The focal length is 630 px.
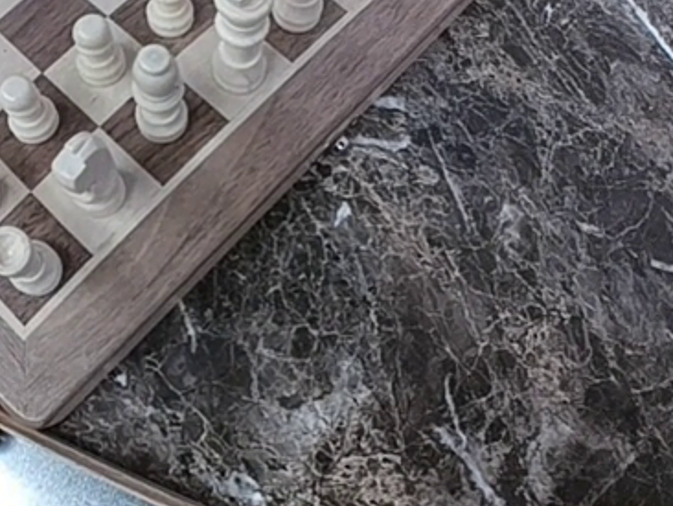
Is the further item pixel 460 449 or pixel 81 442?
pixel 460 449

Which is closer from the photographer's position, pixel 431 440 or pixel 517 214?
pixel 431 440

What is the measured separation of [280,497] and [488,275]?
0.109m

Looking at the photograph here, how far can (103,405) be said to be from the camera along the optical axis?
196mm

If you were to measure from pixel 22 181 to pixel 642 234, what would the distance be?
0.241 meters

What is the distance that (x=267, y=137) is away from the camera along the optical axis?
20.0 centimetres

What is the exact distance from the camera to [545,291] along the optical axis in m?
0.235

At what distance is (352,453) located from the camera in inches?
8.23

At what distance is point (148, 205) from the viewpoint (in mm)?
188

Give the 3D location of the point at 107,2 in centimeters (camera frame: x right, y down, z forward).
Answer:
(-7.9, -8.8, 19.9)

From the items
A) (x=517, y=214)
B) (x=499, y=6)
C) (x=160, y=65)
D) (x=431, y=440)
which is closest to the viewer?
(x=160, y=65)

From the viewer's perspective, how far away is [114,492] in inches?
7.47

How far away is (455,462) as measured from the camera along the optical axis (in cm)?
21.5

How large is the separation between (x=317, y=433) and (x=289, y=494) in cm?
2.3

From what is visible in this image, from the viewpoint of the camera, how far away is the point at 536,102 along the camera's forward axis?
0.252 m

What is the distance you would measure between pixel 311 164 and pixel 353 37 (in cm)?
4.8

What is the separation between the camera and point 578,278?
0.784 ft

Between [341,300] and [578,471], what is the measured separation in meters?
0.115

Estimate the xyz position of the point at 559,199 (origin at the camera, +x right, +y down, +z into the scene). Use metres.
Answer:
(0.091, -0.021, 0.245)

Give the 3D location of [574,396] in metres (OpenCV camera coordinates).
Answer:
(0.093, 0.055, 0.229)

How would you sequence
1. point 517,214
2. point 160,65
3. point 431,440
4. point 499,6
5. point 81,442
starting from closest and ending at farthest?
1. point 160,65
2. point 81,442
3. point 431,440
4. point 517,214
5. point 499,6

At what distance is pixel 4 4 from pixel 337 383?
180mm

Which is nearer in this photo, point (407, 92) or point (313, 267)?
point (313, 267)
